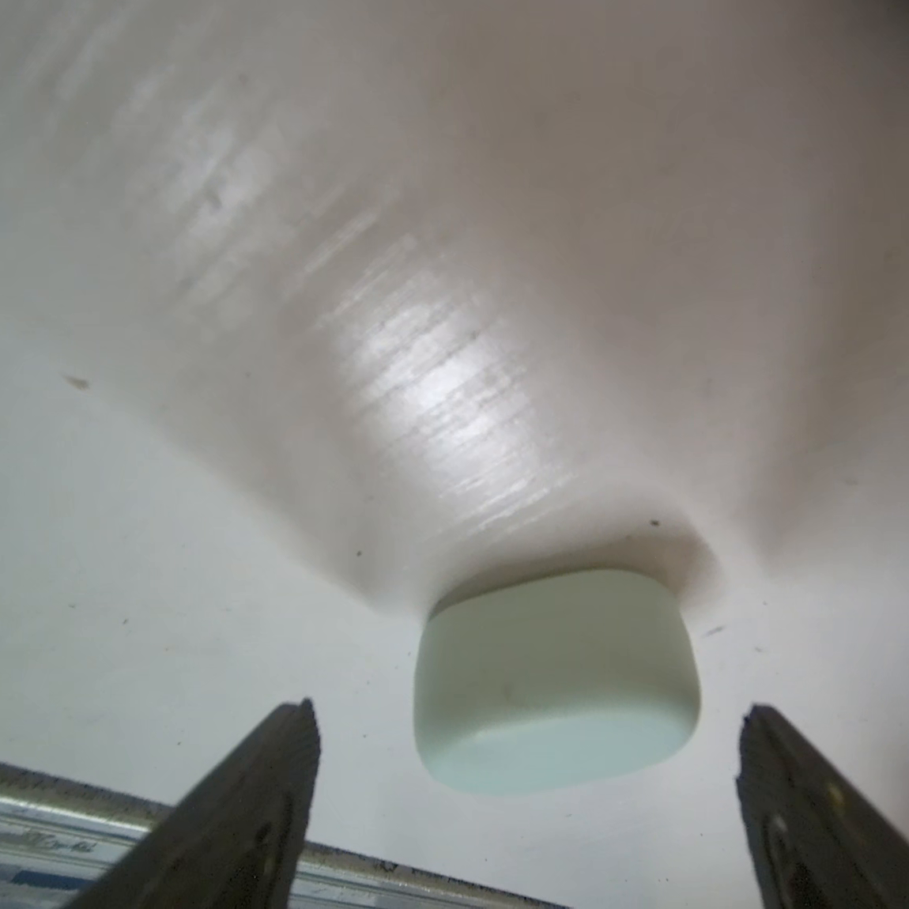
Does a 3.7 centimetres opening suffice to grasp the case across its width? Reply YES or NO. NO
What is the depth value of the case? 9.4 centimetres
